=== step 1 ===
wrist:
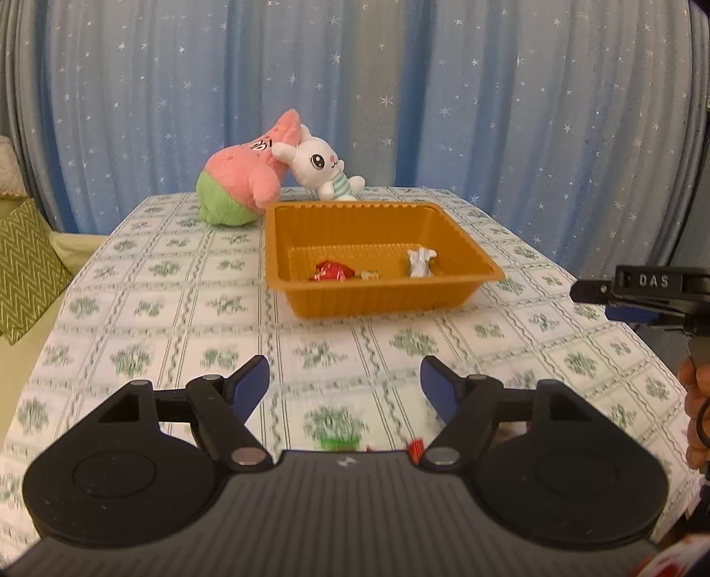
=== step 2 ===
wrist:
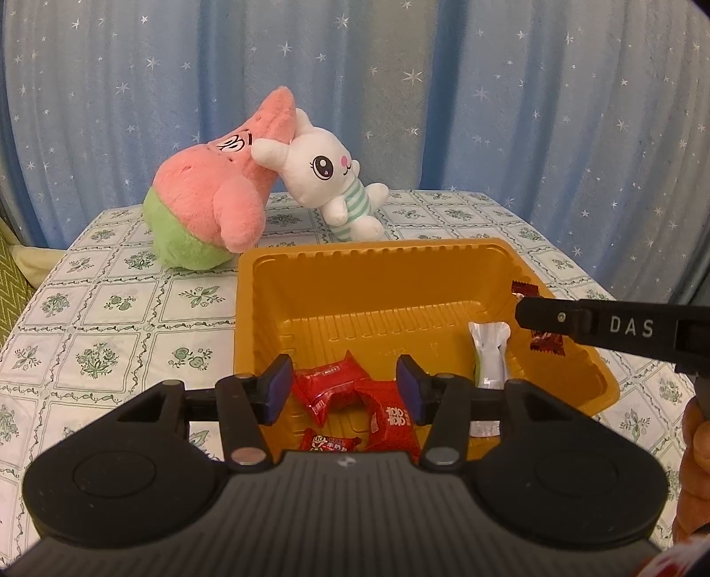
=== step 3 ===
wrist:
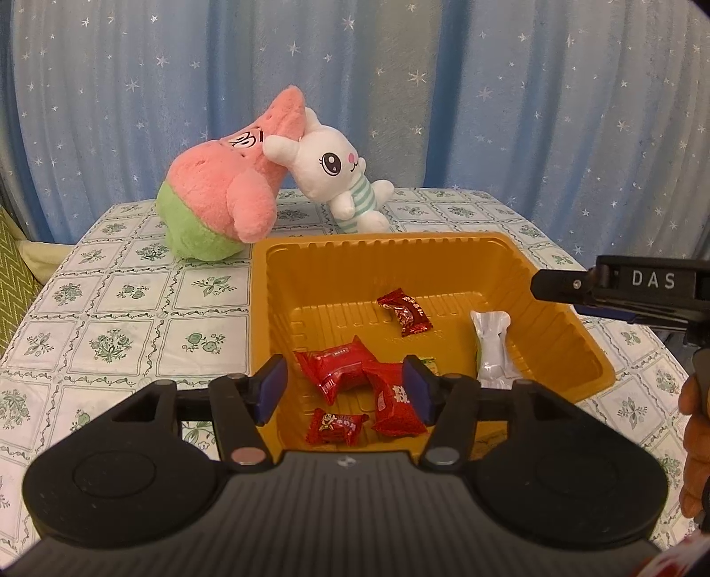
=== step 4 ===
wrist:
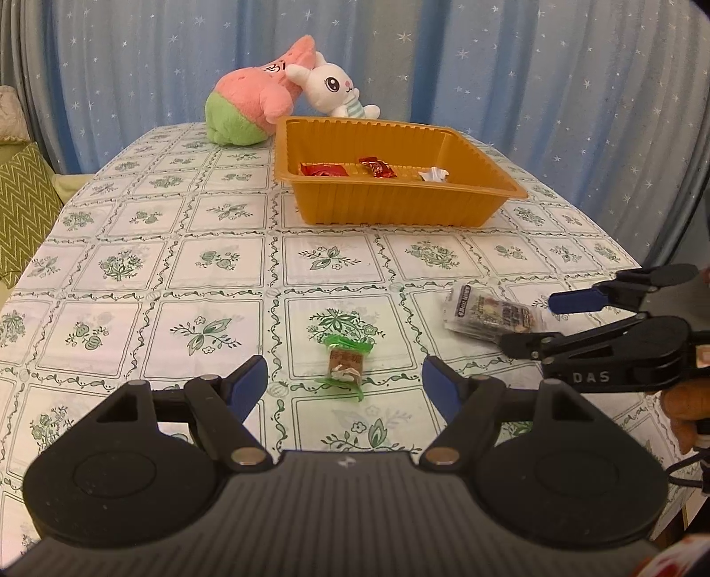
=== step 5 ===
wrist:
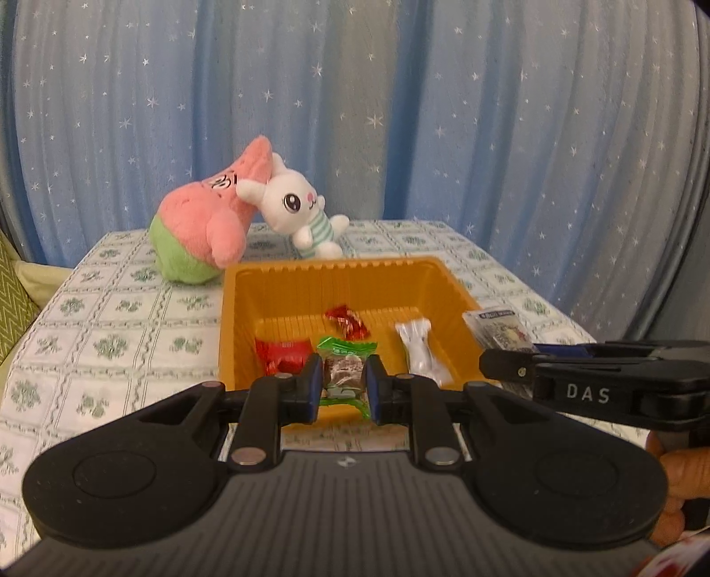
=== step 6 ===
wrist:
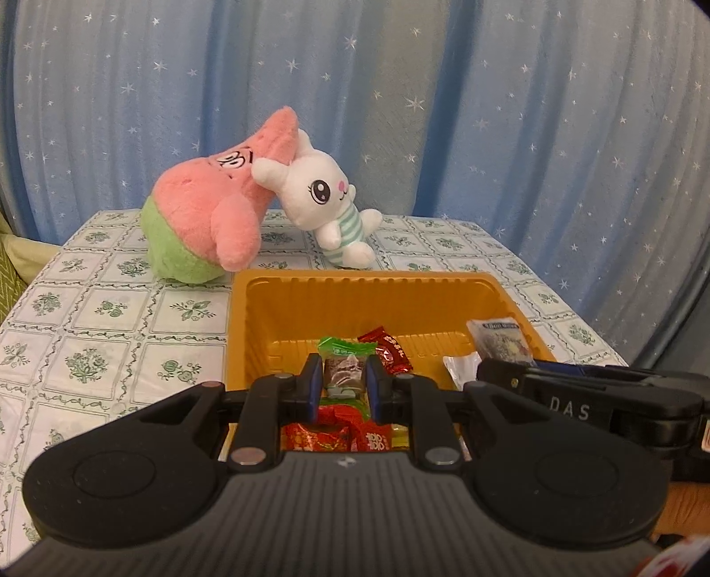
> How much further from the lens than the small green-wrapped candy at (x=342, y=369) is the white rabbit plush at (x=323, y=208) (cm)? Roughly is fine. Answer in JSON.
{"answer_cm": 24}
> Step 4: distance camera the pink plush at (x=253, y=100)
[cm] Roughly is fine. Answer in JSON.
{"answer_cm": 44}
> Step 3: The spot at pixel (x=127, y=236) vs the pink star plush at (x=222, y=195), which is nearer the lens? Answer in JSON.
{"answer": "pink star plush at (x=222, y=195)"}
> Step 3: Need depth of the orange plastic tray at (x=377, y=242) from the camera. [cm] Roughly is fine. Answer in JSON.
{"answer_cm": 31}
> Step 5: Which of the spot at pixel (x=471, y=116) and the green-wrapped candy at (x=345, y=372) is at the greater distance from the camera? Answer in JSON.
{"answer": "spot at pixel (x=471, y=116)"}
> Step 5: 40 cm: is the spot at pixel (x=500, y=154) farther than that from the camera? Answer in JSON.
{"answer": true}
